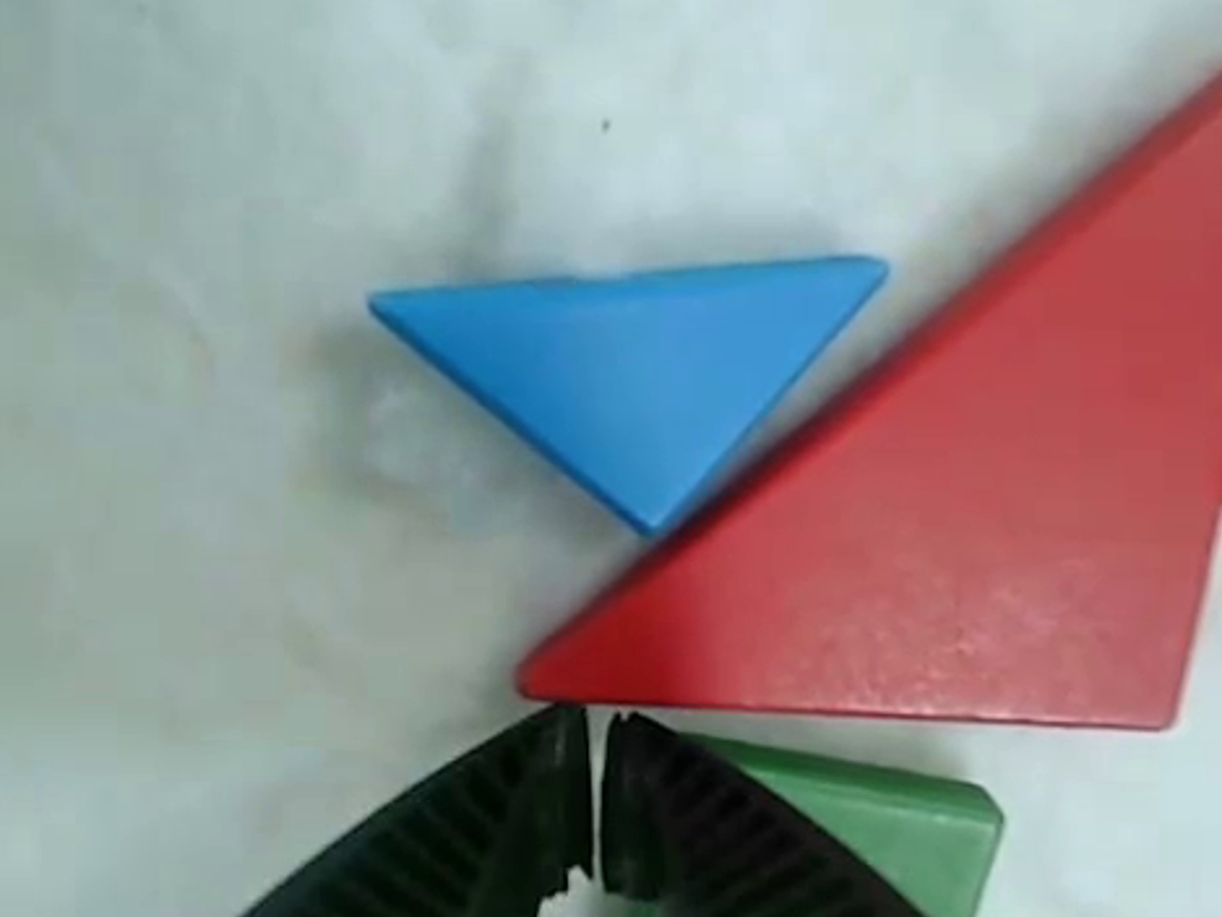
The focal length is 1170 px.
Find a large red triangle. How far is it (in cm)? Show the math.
Position in the image: (1009, 524)
Edges: (904, 339), (1184, 673)
Size in the image = √((1184 − 904)² + (673 − 339)²) = 436 px
Actual size ≈ 4.6 cm
Distance = focal length × actual size ÷ size in the image = 1170 × 4.6 ÷ 436 = 12.3 cm
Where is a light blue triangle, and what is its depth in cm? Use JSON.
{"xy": [618, 368], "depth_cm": 10.9}
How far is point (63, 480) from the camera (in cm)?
11.6
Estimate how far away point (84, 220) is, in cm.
11.0
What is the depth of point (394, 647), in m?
0.124
